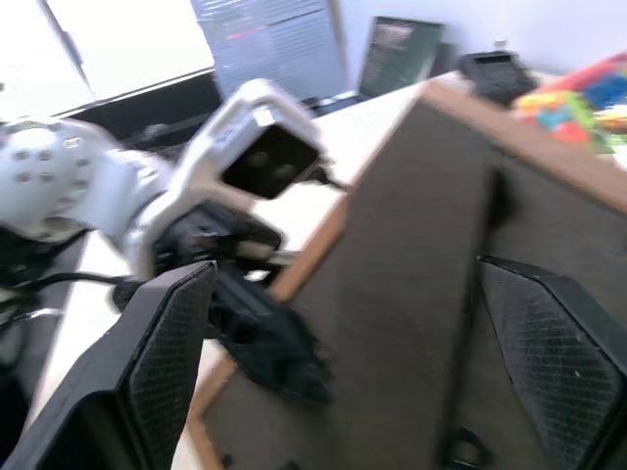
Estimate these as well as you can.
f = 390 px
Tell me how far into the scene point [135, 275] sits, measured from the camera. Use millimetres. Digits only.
188
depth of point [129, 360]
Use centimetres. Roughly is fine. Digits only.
6
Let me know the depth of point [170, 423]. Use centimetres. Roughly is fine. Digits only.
7
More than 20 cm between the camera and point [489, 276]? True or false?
False
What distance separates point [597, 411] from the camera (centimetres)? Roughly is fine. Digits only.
6
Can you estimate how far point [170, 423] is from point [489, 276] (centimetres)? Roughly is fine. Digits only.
8
